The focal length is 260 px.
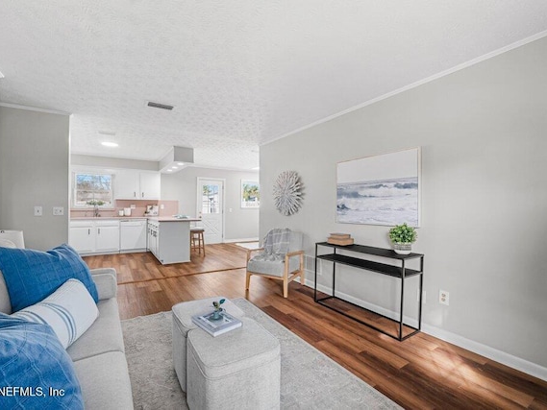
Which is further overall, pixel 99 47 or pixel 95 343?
pixel 99 47

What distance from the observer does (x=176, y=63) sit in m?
2.28

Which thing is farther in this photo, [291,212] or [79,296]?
[291,212]

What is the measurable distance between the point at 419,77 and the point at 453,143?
0.72 metres

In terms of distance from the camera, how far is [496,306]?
218 centimetres

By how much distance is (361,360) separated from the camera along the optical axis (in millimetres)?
2117

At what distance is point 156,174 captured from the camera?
7.12 m

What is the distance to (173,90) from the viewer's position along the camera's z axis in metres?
2.81

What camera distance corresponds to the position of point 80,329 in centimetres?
140

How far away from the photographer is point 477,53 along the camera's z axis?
2.19m

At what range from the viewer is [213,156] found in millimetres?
6437

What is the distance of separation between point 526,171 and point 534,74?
72cm

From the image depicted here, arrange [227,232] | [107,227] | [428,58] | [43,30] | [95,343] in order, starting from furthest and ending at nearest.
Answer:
[227,232] > [107,227] > [428,58] > [43,30] > [95,343]

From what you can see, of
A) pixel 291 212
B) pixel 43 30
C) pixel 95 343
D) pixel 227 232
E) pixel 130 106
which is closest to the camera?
pixel 95 343

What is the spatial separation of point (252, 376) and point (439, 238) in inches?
83.6

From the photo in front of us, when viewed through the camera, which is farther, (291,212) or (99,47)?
(291,212)

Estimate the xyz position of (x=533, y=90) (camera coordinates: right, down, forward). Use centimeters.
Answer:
(193, -85, 202)

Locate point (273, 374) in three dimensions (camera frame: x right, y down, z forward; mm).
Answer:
(-3, 923, 1414)

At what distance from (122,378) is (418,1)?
259 centimetres

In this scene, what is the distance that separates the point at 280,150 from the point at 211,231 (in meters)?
4.40

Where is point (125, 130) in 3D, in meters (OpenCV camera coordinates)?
(-2.50, -1.26, 4.29)

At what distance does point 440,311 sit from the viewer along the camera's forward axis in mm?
2505

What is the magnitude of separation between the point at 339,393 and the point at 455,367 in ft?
3.38
